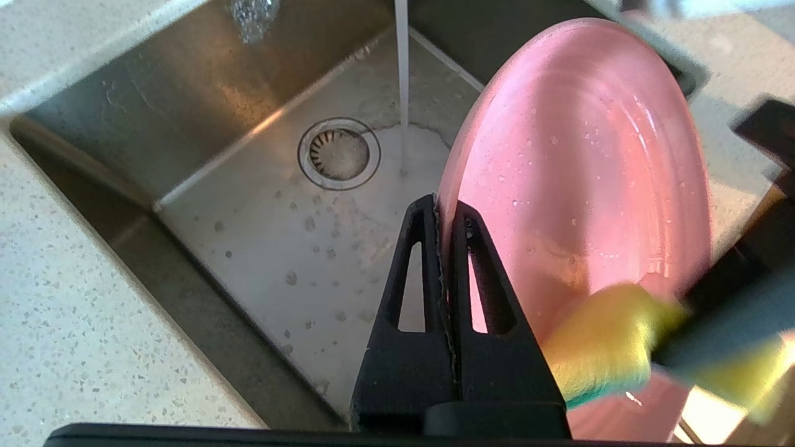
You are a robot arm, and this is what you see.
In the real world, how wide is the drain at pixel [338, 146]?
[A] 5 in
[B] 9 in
A
